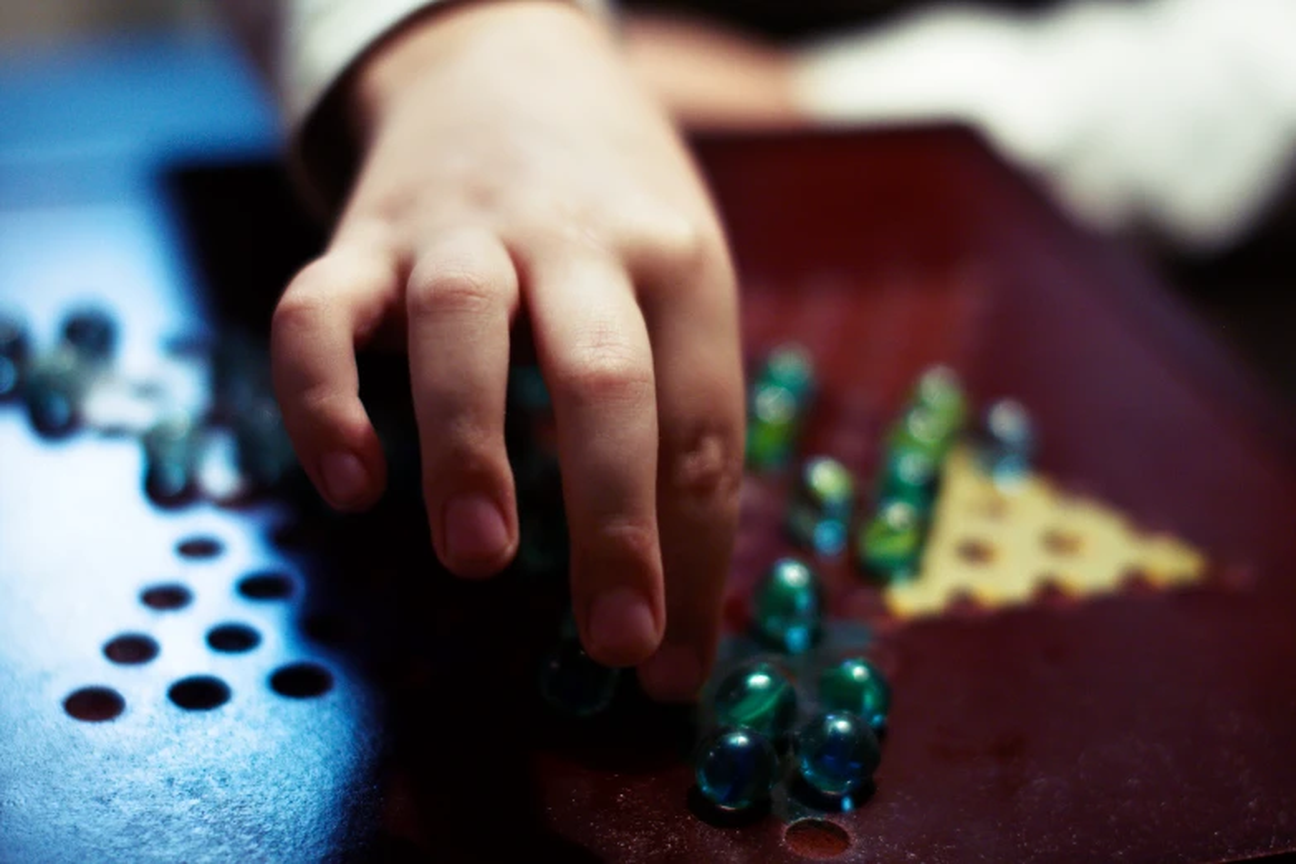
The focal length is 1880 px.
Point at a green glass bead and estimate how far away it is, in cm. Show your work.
Pixel: (823, 507)
Edge pixels: (818, 553), (828, 457)
Size in the image = √((828 - 818)² + (553 - 457)²) = 97 px
Real size ≈ 1.8 cm
Depth = focal length × real size / size in the image = 1880 × 1.8 / 97 = 34.9 cm
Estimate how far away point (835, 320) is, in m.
0.440
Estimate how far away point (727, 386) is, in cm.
29.4
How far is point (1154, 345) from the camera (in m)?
0.420
